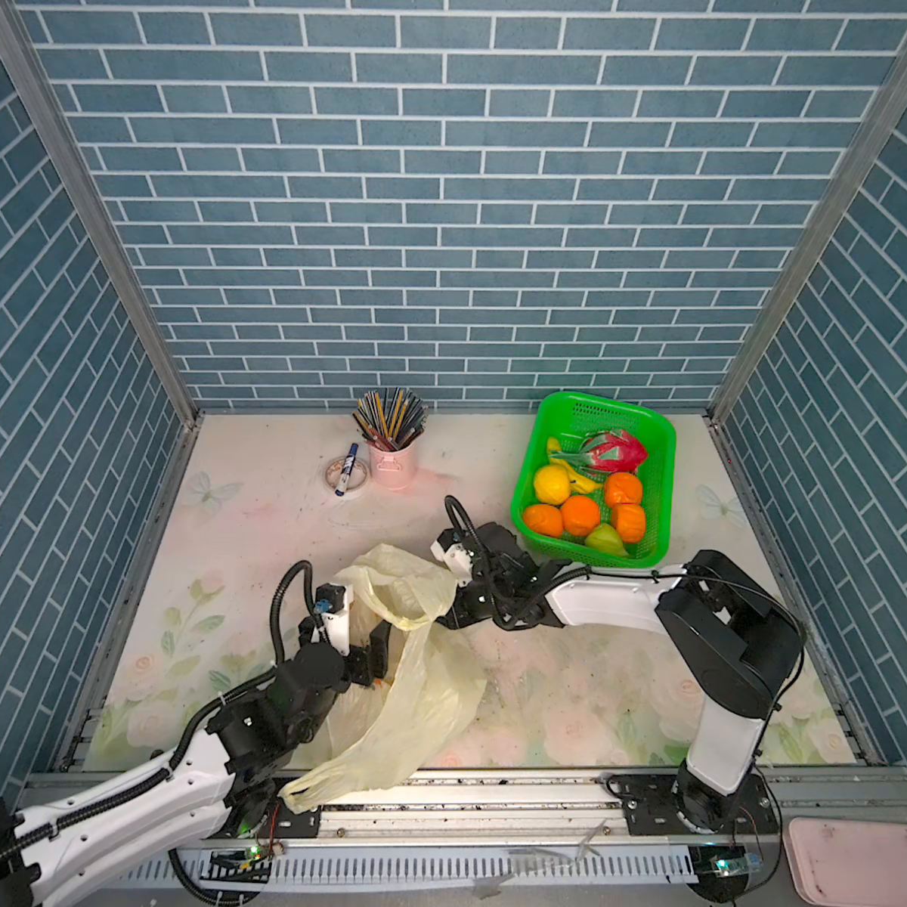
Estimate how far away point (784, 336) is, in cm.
105.4
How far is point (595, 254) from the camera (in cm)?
98.7
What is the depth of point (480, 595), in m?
0.796
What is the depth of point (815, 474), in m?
0.972
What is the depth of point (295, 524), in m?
1.054
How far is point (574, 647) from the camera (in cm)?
90.4
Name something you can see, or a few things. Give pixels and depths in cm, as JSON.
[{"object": "red dragon fruit", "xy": [608, 451], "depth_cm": 106.8}, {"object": "bundle of coloured pencils", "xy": [391, 420], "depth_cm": 105.6}]
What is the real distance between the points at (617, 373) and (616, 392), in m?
0.063
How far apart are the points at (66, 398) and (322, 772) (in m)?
0.666
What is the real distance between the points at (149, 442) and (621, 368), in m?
0.990
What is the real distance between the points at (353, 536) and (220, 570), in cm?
24.0
